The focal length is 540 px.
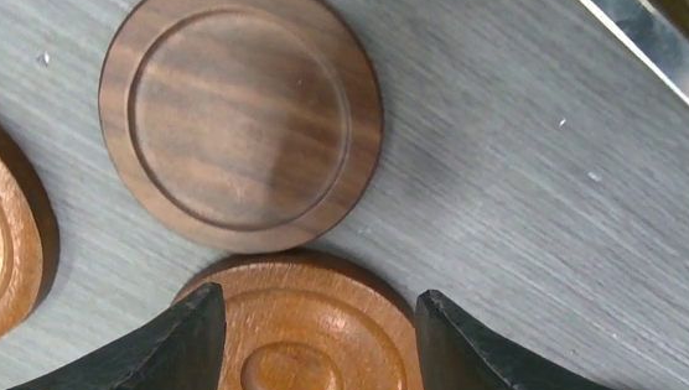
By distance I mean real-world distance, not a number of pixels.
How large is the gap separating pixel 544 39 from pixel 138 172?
0.134m

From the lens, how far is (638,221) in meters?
0.180

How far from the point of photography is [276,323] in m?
0.192

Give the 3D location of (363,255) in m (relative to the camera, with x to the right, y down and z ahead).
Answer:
(0.007, 0.022, 0.191)

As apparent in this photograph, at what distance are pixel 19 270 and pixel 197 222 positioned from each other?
69mm

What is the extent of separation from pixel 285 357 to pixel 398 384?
0.044 metres

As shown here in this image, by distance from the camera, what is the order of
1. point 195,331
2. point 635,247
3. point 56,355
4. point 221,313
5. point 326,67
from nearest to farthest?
point 195,331, point 221,313, point 326,67, point 635,247, point 56,355

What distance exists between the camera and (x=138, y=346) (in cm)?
9.7

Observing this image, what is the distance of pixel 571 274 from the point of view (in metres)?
0.189

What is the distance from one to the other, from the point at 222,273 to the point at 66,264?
0.065 metres

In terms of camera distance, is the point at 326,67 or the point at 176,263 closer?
the point at 326,67

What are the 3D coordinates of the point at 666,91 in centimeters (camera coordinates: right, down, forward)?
(9.6, -3.1, 16.5)

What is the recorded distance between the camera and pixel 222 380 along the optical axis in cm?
20.4

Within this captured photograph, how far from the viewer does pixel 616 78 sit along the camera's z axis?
16.4cm

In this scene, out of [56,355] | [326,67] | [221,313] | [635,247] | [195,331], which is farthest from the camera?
[56,355]

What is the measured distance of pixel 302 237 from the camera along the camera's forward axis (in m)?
0.182

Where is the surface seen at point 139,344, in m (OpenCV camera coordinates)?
(-0.038, 0.028, 0.097)

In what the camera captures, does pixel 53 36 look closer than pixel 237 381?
Yes

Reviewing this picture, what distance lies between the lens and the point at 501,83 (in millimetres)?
167

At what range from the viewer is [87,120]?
7.00 inches

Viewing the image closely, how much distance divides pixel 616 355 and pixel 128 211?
0.189 meters

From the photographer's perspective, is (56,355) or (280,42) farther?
(56,355)

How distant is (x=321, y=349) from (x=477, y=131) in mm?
96
